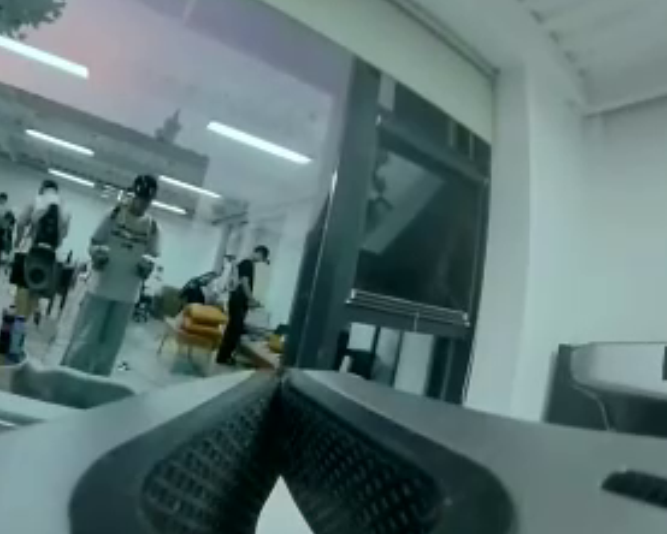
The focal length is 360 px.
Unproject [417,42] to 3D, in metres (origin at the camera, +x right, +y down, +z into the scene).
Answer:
(0.486, -1.172, 1.705)

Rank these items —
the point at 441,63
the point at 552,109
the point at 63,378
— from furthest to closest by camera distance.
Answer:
1. the point at 552,109
2. the point at 441,63
3. the point at 63,378

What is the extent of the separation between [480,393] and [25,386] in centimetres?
221.4

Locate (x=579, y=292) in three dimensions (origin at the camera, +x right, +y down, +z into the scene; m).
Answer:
(1.635, 0.219, 2.299)

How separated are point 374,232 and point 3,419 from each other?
1.605m

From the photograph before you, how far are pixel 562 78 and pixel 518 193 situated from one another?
1.077 metres

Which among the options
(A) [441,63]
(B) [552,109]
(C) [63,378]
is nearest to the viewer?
(C) [63,378]

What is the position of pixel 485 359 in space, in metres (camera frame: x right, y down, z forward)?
(0.806, 0.506, 1.941)

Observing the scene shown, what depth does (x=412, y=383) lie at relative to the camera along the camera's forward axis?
2.204 meters

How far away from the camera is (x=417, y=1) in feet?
5.384

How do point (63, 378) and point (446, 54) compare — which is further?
point (446, 54)

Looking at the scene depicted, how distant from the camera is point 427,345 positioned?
220.0 cm

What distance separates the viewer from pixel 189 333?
13.014 feet

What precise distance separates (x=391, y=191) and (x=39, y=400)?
6.211 feet

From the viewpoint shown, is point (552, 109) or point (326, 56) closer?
point (326, 56)

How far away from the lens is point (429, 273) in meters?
1.884

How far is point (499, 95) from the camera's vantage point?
2.087 meters

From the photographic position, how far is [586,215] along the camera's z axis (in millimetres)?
2433

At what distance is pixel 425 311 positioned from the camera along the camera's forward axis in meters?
1.798

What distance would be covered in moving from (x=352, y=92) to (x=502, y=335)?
4.745 ft

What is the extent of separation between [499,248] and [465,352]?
59.3cm

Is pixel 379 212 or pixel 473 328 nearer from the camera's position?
pixel 379 212

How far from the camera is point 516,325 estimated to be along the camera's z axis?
1.859m
